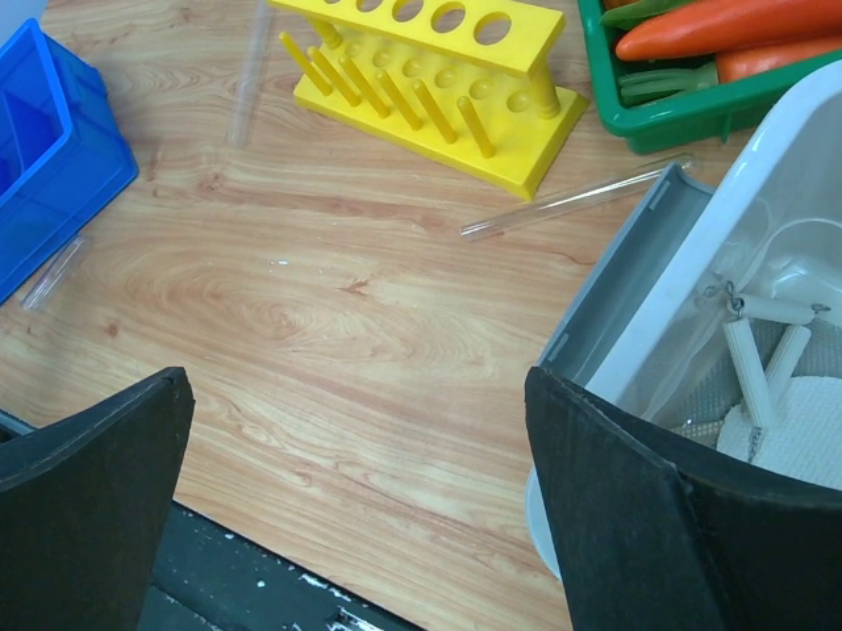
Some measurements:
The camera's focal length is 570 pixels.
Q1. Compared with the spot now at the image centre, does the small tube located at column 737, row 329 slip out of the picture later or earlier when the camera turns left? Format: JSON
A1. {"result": "earlier"}

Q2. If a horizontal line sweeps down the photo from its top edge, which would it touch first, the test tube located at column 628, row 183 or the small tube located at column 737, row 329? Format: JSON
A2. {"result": "the test tube"}

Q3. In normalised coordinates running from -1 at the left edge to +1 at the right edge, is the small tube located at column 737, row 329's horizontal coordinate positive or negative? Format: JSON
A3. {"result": "positive"}

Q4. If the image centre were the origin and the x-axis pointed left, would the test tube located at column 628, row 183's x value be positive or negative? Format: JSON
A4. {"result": "negative"}

